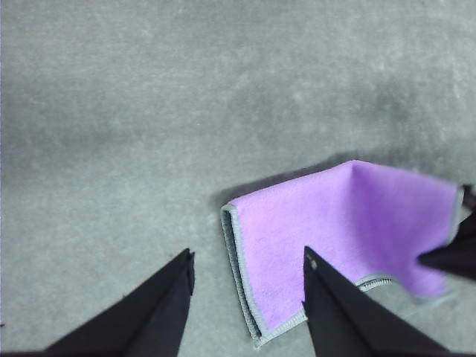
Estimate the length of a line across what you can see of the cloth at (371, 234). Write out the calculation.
Physical size ≈ 17.5 cm
Opposite edges: (233, 273), (459, 210)
Size in the image = √((459 - 233)² + (273 - 210)²) = 235 px
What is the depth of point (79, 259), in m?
0.236
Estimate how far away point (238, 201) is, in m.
0.271
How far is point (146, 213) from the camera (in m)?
0.259
